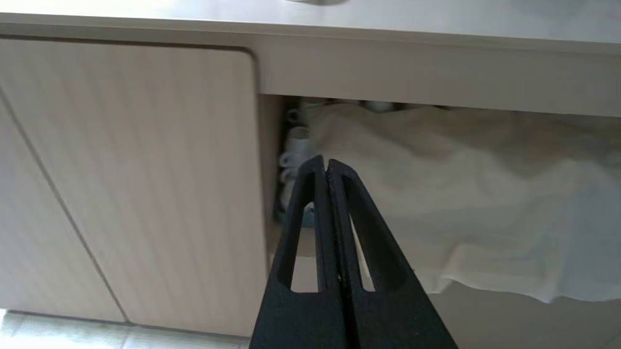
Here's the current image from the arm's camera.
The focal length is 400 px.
Depth-wise, which is further back, pixel x=125, y=237 or pixel x=13, y=136? Reply in plain English.
=> Ranking pixel x=125, y=237 and pixel x=13, y=136 by depth, the farther comes out as pixel x=125, y=237.
Is pixel x=387, y=126 more remote from the camera than pixel x=386, y=14? Reply YES or NO.
=> YES
How far does the camera sit from pixel x=202, y=91? Reply in plain English.
=> From where the picture was taken, pixel x=202, y=91 is about 57.6 centimetres away.
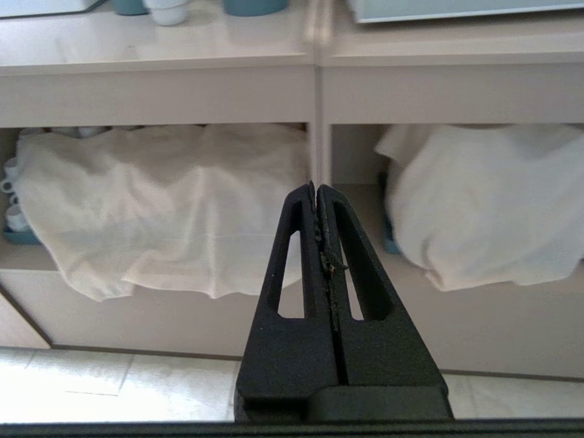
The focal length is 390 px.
Depth-wise, which is further back, pixel x=420, y=154 or pixel x=52, y=297? Reply in plain English.
=> Ranking pixel x=420, y=154 and pixel x=52, y=297 by depth, the farther comes out as pixel x=52, y=297.
How far does the camera sit from pixel x=423, y=259? Reply in plain English.
=> From where the picture was taken, pixel x=423, y=259 is about 85.5 centimetres away.
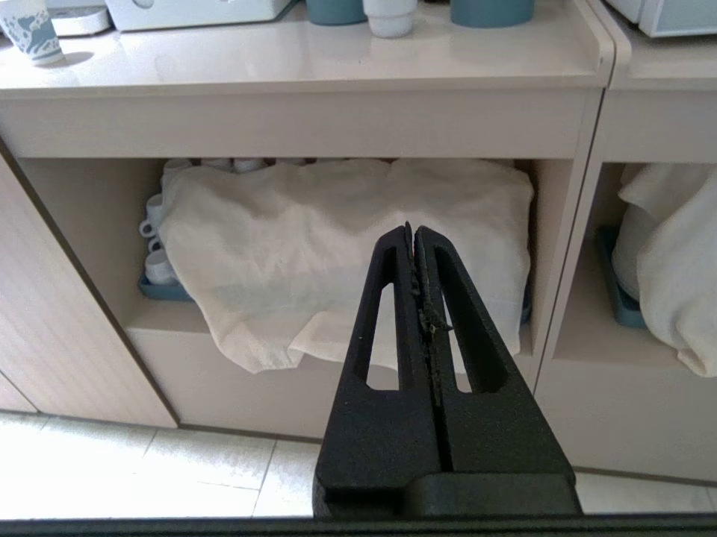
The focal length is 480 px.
Depth-wise, which is further back, pixel x=122, y=442 or pixel x=457, y=112? Reply in plain English.
=> Ranking pixel x=122, y=442 and pixel x=457, y=112 by depth, the farther comes out as pixel x=122, y=442.
How far does the camera sit from pixel x=19, y=351? Reply in plain English.
=> From where the picture was taken, pixel x=19, y=351 is about 109.3 centimetres away.
